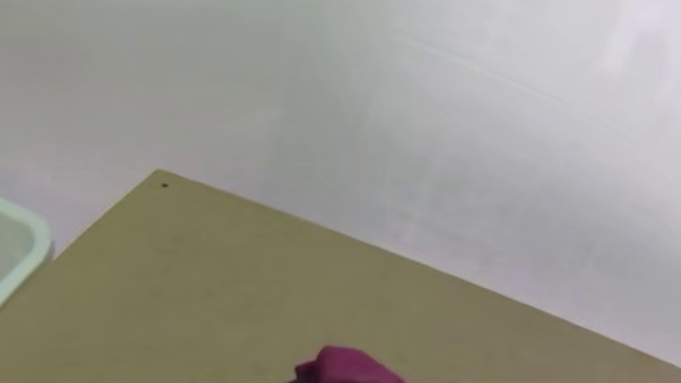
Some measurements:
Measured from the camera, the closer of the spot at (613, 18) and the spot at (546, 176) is the spot at (613, 18).
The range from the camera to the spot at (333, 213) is 20.0 inches.
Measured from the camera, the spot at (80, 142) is 20.3 inches away.
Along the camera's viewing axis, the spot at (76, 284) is 12.0 inches out.
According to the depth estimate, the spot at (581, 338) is 16.9 inches from the camera.
